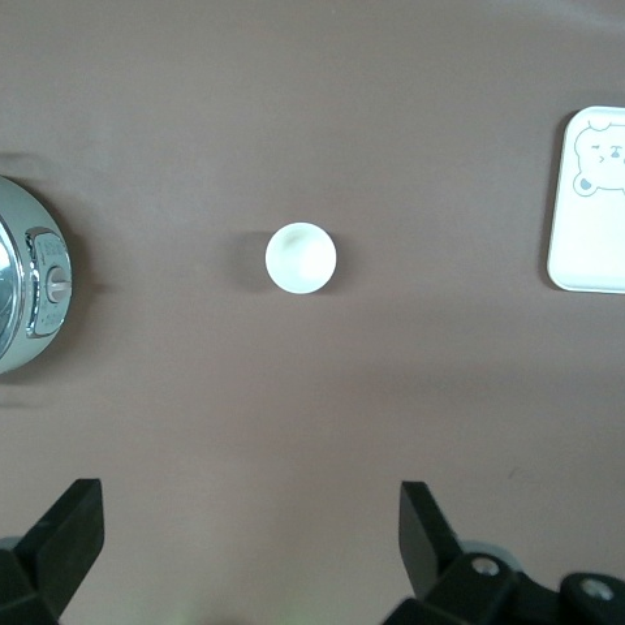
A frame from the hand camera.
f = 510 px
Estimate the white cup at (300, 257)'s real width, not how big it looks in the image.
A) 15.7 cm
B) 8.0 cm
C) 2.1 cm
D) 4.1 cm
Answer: B
